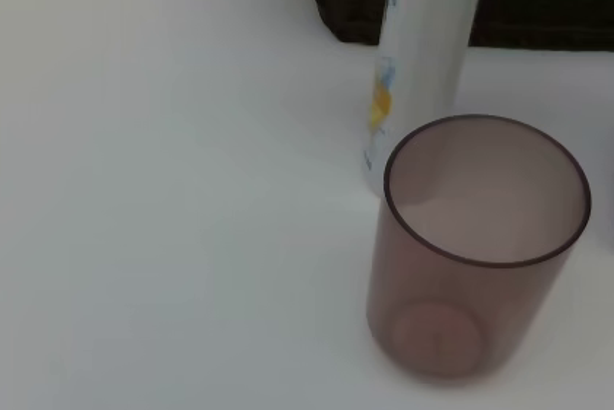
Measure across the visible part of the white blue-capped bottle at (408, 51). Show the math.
True span ≈ 3.3 cm
Opposite edges: (378, 47), (461, 59)
Apparent span = √((461 − 378)² + (59 − 47)²) = 84 px
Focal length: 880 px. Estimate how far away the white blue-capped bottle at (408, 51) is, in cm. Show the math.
Distance from the camera = focal length × true span / apparent span = 880 × 3.3 / 84 = 34.6 cm
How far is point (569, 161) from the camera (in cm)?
30.5
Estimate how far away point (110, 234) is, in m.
0.42
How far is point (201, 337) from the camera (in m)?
0.38
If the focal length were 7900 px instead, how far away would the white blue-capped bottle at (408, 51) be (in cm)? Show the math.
Distance from the camera = focal length × true span / apparent span = 7900 × 3.3 / 84 = 310.4 cm
